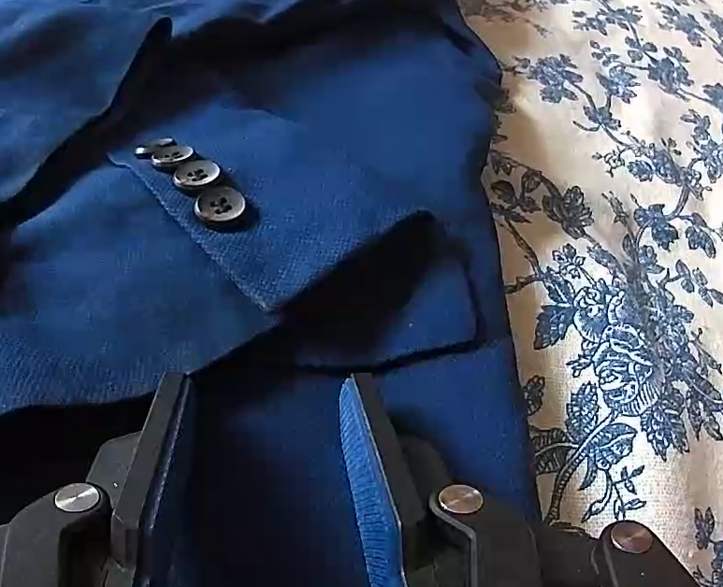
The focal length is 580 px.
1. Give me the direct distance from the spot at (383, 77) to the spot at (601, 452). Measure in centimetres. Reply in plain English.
Looks like 16.5 centimetres.
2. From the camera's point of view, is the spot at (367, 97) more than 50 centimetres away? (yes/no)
no
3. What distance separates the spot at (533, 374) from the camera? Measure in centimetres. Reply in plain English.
14.6 centimetres from the camera.
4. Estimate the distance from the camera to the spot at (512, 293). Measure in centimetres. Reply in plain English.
It's 16.5 centimetres away.
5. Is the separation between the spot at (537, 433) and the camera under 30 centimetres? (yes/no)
yes
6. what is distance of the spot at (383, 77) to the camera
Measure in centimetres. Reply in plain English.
About 22.3 centimetres.
